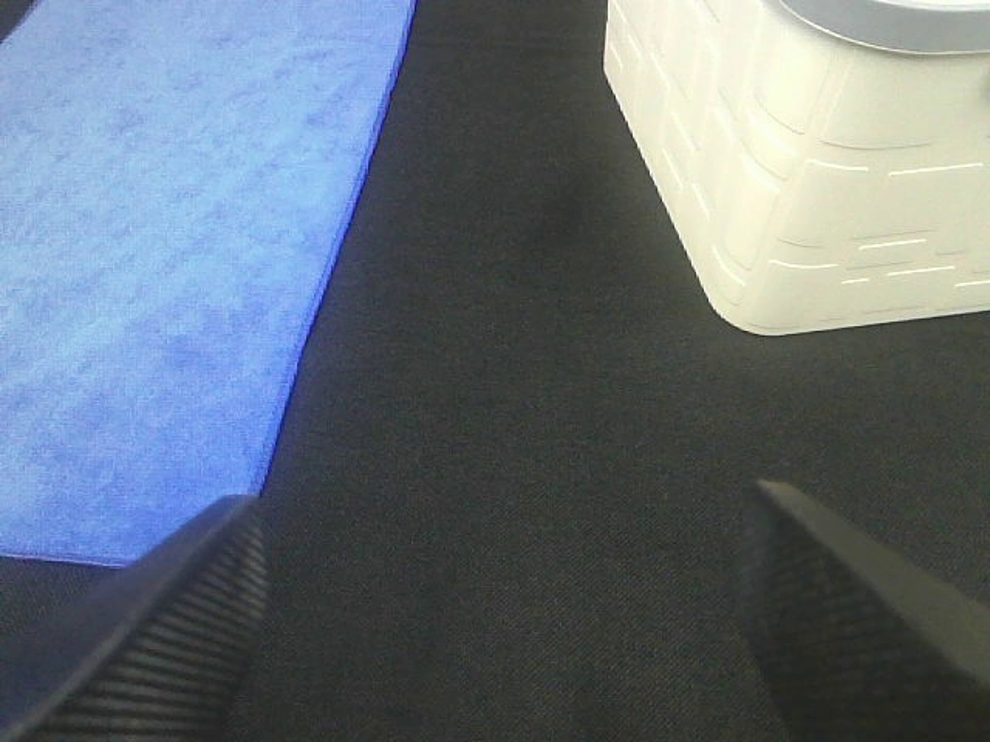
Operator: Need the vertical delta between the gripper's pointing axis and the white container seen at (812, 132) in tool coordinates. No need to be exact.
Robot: up by 4 cm
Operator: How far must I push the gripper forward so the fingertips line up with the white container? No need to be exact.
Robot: approx. 23 cm
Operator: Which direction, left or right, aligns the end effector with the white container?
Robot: right
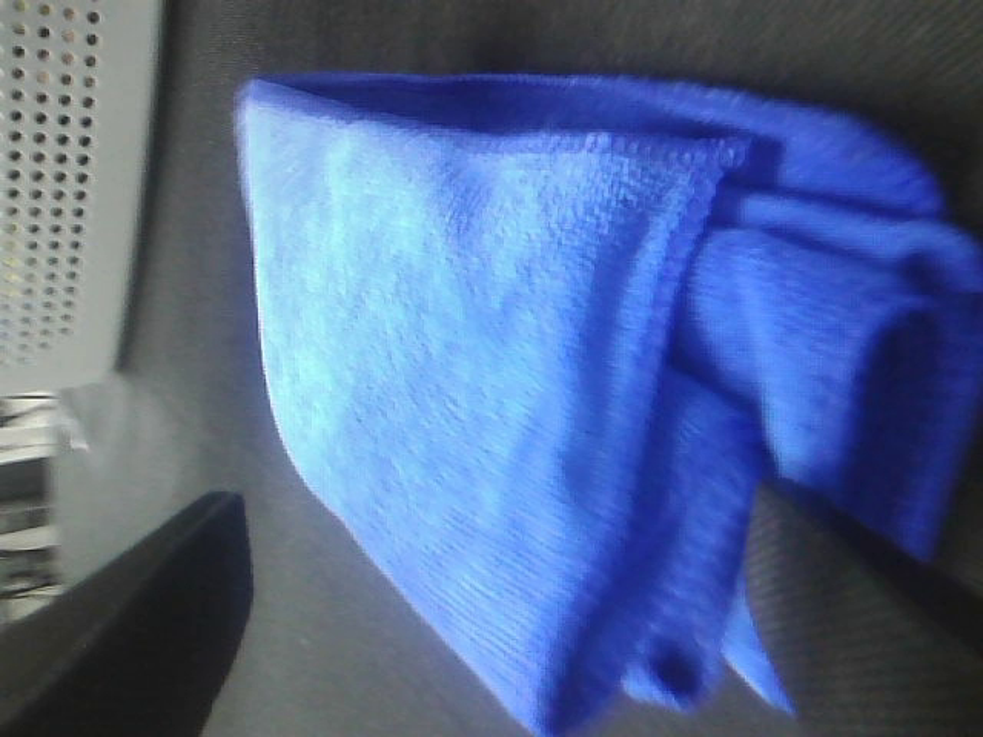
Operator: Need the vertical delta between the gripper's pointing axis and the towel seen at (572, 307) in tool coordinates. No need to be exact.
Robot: up by 3 cm
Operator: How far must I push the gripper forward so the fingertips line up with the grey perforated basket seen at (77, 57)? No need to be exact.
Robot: approx. 28 cm
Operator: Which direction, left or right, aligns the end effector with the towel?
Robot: right
